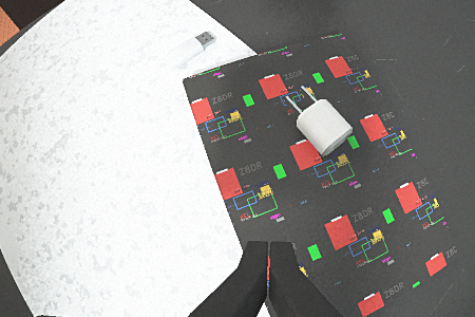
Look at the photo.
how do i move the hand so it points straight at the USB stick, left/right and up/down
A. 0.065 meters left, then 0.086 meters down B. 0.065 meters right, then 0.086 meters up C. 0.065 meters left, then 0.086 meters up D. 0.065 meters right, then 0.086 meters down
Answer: C
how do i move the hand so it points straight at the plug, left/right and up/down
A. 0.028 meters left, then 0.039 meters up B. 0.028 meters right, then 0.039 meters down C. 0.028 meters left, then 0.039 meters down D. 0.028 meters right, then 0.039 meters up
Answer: D
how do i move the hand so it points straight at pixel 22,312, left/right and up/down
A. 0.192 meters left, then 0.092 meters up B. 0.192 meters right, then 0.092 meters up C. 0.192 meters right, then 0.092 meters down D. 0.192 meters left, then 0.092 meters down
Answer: D
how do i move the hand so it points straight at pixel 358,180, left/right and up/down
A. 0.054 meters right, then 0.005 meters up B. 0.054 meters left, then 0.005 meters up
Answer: A
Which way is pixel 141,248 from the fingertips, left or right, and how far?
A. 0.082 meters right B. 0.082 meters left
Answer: B
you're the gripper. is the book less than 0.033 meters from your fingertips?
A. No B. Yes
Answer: A
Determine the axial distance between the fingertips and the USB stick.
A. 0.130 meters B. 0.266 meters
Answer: A
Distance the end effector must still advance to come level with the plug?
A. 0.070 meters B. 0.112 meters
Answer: A
